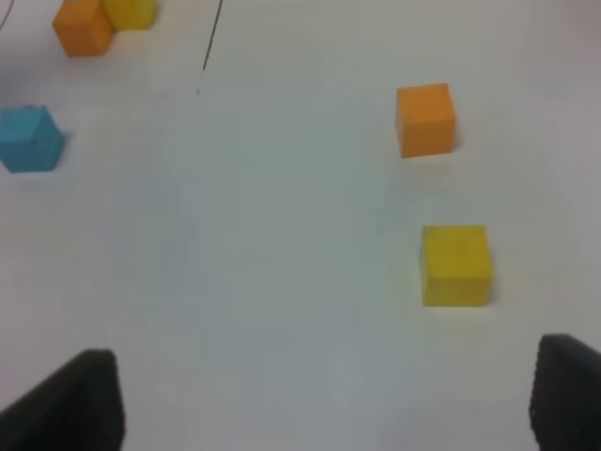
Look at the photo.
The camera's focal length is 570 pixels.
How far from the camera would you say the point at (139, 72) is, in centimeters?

Somewhere near 52.6 centimeters.

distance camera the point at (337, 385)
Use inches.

Close to 13.3 inches.

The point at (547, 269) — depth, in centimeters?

37.7 centimeters, roughly.

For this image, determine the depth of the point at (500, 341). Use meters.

Around 0.348 meters.

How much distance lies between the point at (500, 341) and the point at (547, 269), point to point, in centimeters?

Straight line: 6.5 centimeters.

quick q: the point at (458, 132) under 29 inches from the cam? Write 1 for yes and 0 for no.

1

